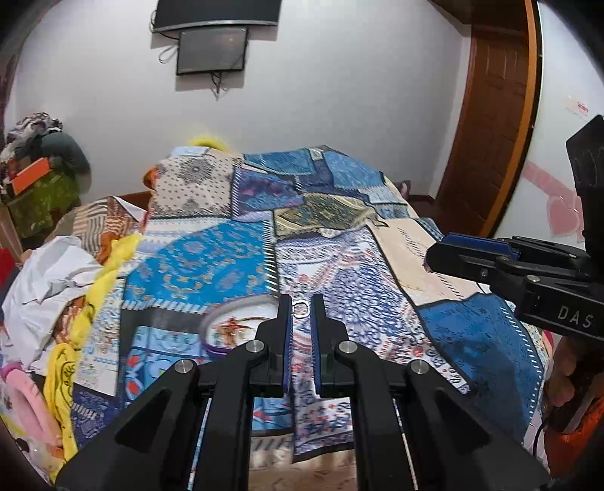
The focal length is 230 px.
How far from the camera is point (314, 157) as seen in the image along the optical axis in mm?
835

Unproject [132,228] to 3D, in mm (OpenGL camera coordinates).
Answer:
(-676, 61, -739)

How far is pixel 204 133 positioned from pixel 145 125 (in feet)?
1.304

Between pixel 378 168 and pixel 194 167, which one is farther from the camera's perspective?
pixel 378 168

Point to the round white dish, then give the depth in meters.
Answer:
(230, 321), 0.236 meters

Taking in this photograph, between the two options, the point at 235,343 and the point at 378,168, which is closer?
the point at 235,343

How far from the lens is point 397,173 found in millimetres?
1857

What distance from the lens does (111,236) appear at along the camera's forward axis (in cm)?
64.5

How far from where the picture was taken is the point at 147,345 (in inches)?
7.94

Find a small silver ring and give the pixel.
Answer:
(300,309)

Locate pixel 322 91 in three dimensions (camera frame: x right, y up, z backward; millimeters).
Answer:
(127, 983, -1267)

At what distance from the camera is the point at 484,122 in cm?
126.9

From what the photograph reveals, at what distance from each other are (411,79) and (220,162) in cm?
166.3

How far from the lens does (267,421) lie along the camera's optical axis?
0.166 metres

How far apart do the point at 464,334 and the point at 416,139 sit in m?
1.953

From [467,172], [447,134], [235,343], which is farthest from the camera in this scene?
[447,134]

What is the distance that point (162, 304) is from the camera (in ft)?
0.799

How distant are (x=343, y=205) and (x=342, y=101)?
1179 millimetres

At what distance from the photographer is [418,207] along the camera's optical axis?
80.62 inches
